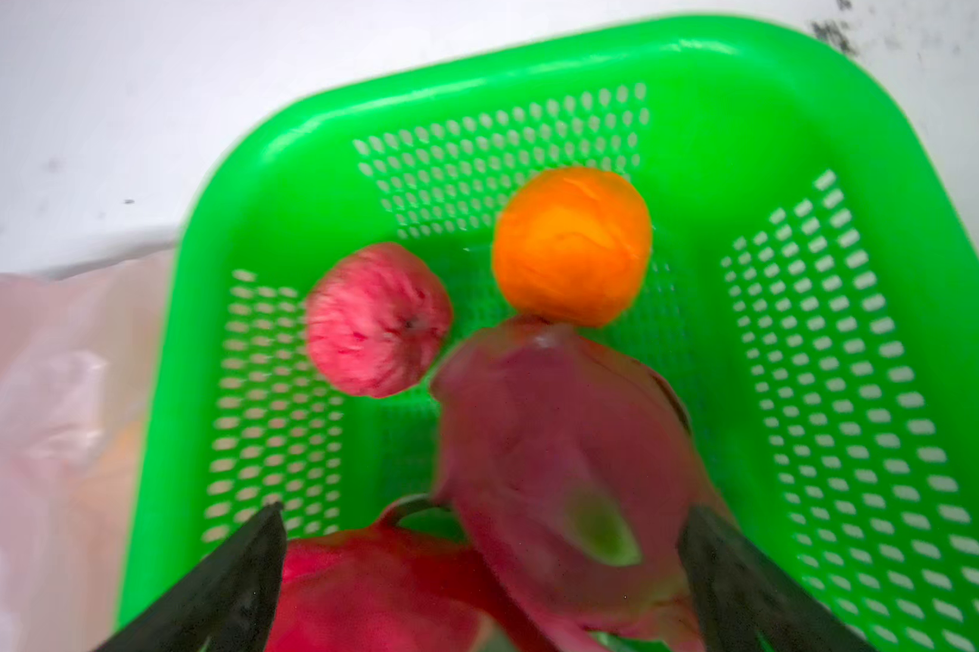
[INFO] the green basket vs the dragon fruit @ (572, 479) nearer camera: the dragon fruit
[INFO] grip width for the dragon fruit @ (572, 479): 9.6 centimetres
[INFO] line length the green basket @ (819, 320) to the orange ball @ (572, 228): 9.8 centimetres
